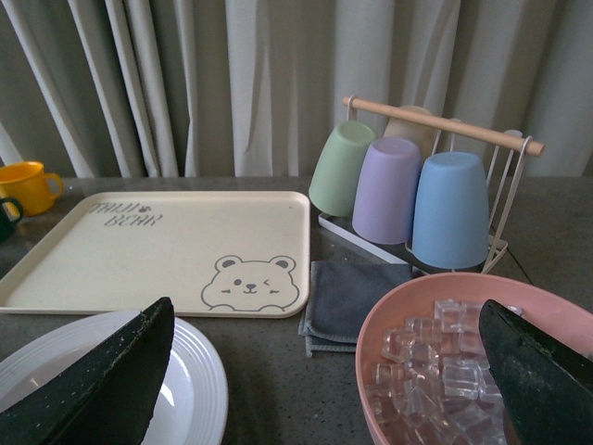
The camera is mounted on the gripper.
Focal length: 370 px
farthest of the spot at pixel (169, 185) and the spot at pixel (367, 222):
the spot at pixel (169, 185)
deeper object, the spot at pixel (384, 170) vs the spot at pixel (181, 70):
the spot at pixel (181, 70)
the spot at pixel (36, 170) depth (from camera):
60.2 centimetres
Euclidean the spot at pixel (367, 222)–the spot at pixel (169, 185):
41.1 centimetres
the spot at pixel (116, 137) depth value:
65.1 centimetres
